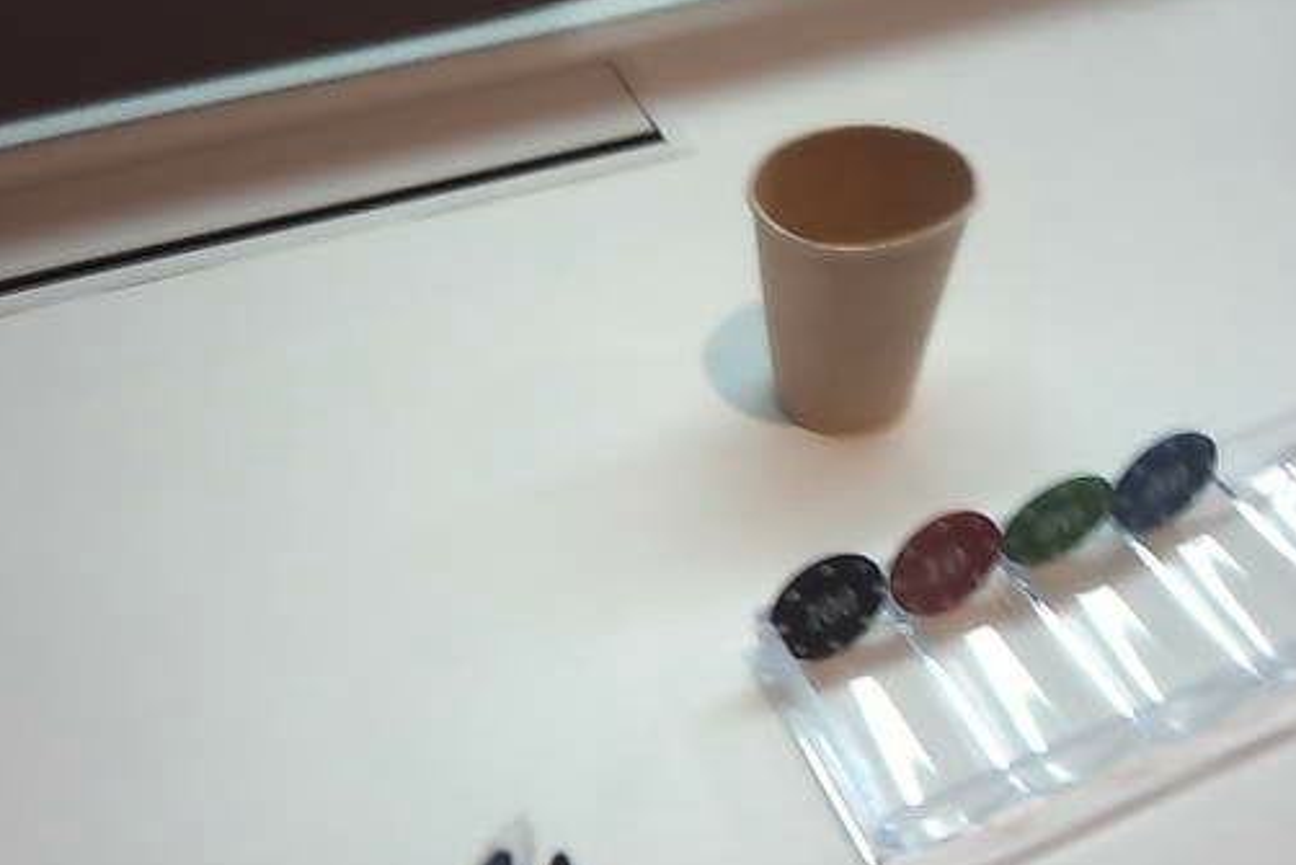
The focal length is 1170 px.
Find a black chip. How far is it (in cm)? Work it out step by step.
Position in the image: (830, 608)
Endpoints: (783, 640), (878, 569)
Span in the image = sqrt((878 - 783)^2 + (640 - 569)^2) = 119 px
Physical span ≈ 3.5 cm
Distance = focal length * physical span / span in the image = 1170 * 3.5 / 119 = 34.4 cm
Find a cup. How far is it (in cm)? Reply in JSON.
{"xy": [855, 274], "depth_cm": 36.6}
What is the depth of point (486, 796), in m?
0.334
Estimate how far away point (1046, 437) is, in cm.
42.1
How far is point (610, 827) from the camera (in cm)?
32.5
